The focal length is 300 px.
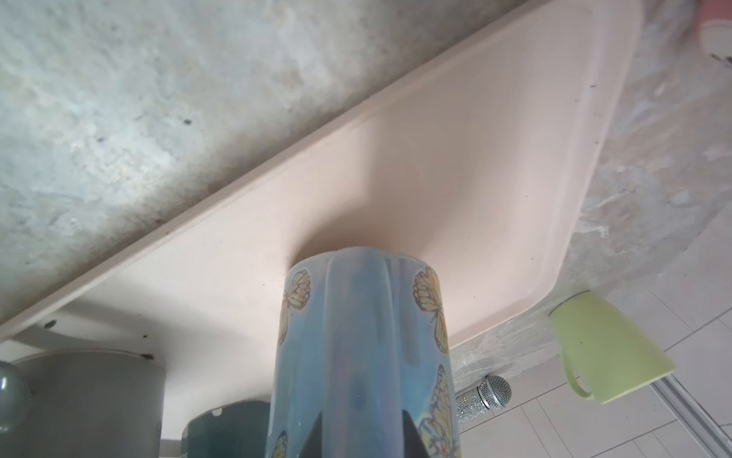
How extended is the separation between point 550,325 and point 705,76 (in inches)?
13.41

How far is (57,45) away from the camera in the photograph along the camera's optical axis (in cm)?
7.5

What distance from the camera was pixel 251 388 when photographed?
0.25 m

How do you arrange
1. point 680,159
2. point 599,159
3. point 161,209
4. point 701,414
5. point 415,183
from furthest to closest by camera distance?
point 701,414 > point 680,159 > point 599,159 > point 415,183 > point 161,209

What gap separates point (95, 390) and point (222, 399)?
115mm

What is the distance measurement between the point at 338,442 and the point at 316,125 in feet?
0.30

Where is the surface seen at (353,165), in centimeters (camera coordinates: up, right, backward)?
(2.3, -0.5, -12.2)

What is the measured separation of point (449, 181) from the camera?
14.8 cm

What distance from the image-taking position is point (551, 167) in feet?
0.56

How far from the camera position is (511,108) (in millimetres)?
131

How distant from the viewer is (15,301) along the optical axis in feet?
0.39

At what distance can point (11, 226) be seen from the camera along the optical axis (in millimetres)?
99

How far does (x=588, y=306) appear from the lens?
36.2cm

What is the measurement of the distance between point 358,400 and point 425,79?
98 mm

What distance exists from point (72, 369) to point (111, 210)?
0.307 ft

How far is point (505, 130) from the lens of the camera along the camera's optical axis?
0.14m

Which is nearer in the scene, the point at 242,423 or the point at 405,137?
the point at 405,137

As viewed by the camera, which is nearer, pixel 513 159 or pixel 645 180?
pixel 513 159

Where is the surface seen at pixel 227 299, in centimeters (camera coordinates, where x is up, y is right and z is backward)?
(-3.4, -7.1, -15.4)

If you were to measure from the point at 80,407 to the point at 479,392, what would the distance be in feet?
1.76

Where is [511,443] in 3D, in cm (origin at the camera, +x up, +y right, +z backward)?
(-41.7, 30.2, -60.8)

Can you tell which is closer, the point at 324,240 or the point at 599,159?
the point at 324,240

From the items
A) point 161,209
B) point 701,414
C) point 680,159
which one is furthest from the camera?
point 701,414
